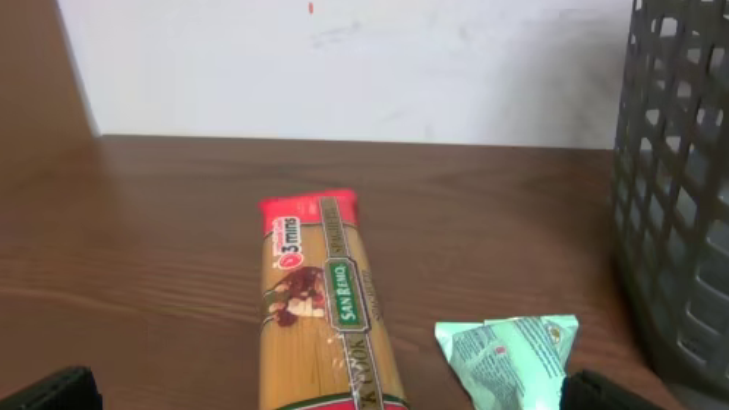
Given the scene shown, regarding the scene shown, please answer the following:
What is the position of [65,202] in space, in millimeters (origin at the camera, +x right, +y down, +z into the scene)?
(-348, -3, 526)

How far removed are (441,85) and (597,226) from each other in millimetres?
248

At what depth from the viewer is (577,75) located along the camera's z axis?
0.560 meters

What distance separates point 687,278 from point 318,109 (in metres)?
0.474

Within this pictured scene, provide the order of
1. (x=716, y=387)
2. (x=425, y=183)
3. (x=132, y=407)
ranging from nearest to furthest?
(x=716, y=387)
(x=132, y=407)
(x=425, y=183)

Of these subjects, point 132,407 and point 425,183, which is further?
point 425,183

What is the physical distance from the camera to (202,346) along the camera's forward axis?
0.331 m

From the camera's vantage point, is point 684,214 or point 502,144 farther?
point 502,144

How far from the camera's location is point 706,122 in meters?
0.224

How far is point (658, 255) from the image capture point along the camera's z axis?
285 mm

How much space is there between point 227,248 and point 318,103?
0.266 metres

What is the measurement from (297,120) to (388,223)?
9.86 inches

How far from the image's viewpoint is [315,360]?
0.898 ft

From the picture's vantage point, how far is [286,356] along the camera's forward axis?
28.0 cm

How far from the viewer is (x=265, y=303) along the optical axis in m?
0.324

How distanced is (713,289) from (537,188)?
289 millimetres

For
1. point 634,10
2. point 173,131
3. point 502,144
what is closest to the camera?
point 634,10

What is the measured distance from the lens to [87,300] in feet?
1.232

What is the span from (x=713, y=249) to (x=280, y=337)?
0.231 m

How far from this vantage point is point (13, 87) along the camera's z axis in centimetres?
55.8

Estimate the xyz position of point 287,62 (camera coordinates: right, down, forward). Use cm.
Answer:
(-9.9, -18.1, 60.8)

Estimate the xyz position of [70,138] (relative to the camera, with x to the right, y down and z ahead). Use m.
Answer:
(-0.422, -0.096, 0.654)
